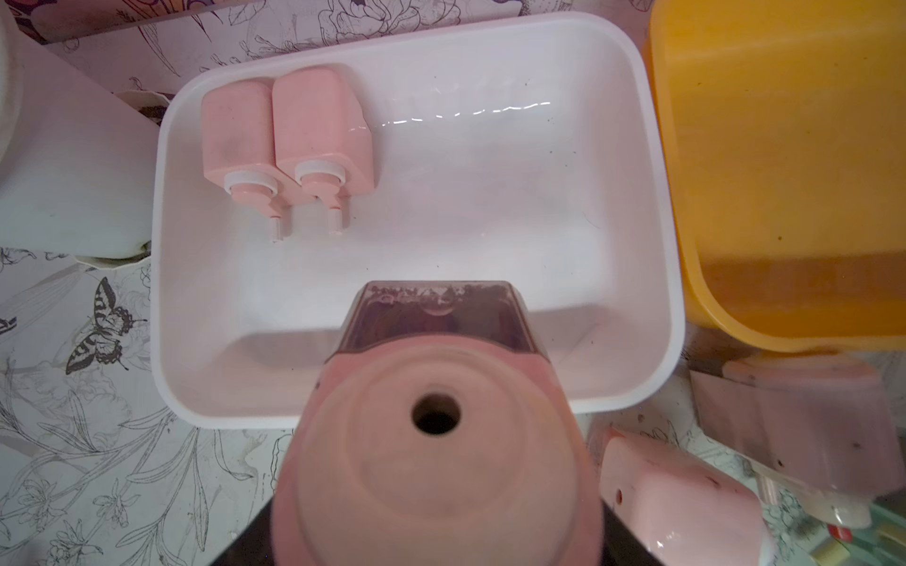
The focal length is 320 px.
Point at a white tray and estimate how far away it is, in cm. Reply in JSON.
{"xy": [657, 245], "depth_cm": 18.6}
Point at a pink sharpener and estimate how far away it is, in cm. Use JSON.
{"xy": [435, 441], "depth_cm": 5.7}
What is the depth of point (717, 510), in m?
0.17
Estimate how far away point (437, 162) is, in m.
0.28
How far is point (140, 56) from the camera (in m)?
0.33
